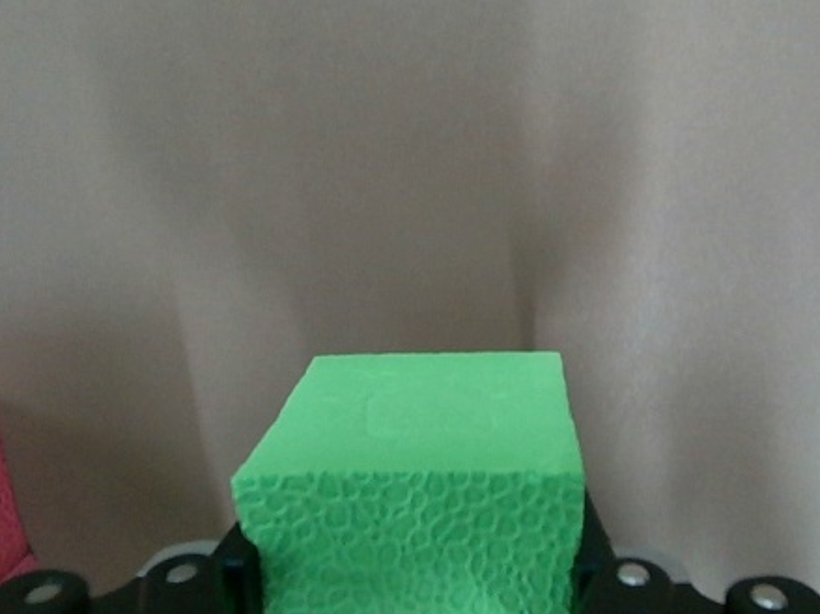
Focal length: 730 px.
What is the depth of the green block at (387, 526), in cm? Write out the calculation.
Actual size ≈ 5.6 cm
Edges: (241, 526), (579, 526)
Size in the image = 579 - 241 = 338 px
Distance = focal length × actual size / size in the image = 730 × 5.6 / 338 = 12.1 cm
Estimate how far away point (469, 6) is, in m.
0.19
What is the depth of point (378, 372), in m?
0.16
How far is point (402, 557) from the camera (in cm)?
11.9
